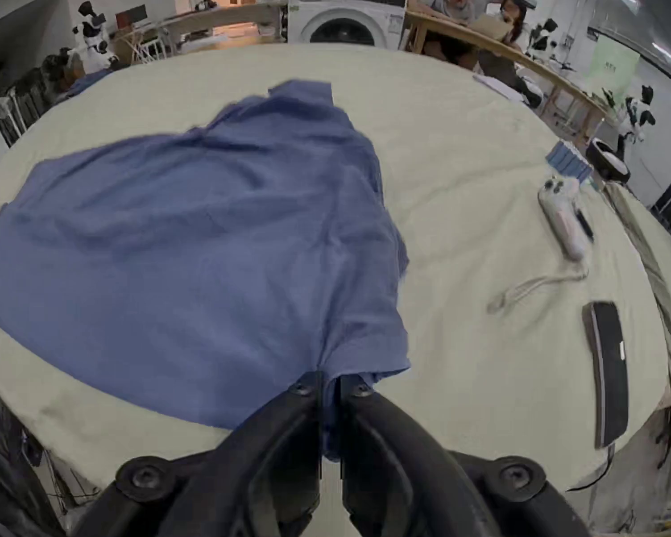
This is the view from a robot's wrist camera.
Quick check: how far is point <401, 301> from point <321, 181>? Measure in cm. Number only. 11.6
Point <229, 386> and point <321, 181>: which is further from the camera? point <321, 181>
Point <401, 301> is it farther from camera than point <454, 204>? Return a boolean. false
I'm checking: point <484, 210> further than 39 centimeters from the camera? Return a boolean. false
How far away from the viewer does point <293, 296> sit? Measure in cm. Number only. 14.8
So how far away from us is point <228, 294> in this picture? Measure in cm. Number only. 14.9
